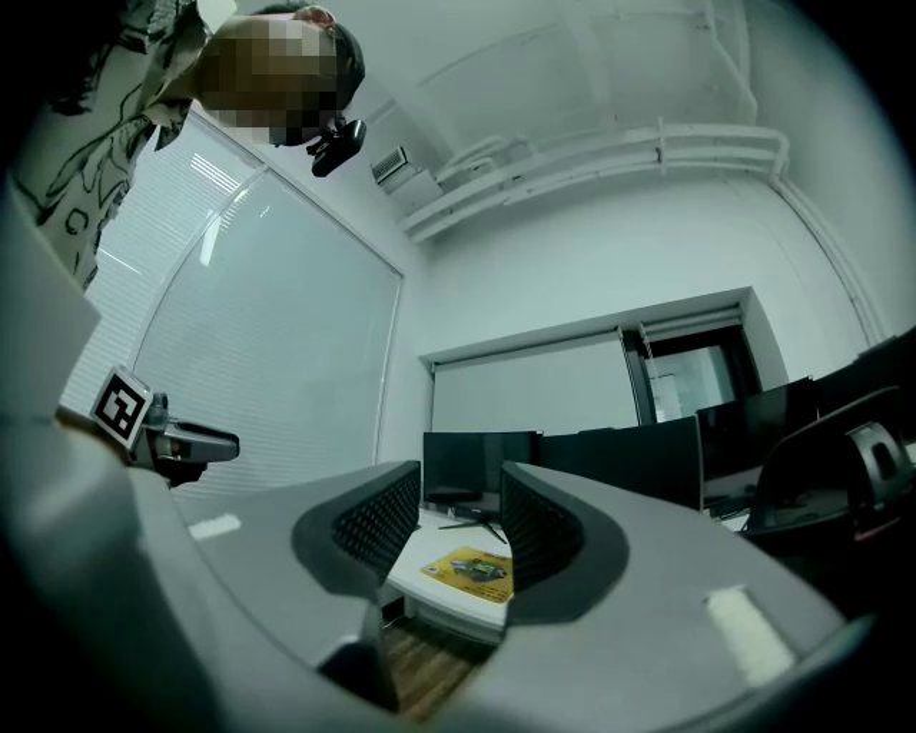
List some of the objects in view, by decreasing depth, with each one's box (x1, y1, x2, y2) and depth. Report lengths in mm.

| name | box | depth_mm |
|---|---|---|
| white window blind | [432, 335, 638, 435] | 1108 |
| black computer monitor | [422, 432, 540, 520] | 937 |

